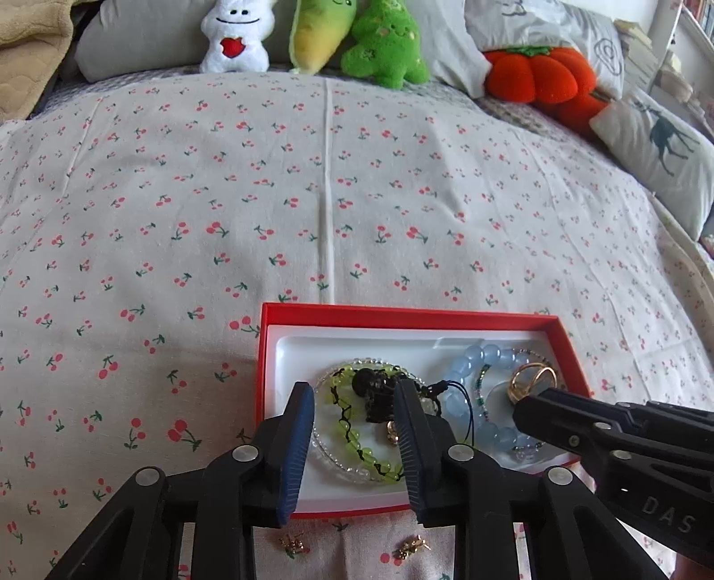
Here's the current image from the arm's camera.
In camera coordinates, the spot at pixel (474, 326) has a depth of 175 mm.
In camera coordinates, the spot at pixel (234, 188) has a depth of 264 mm.
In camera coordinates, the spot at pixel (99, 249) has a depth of 201 mm.
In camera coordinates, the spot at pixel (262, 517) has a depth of 62 mm.
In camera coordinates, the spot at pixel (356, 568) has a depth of 124 mm.
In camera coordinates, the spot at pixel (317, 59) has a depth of 441 mm.
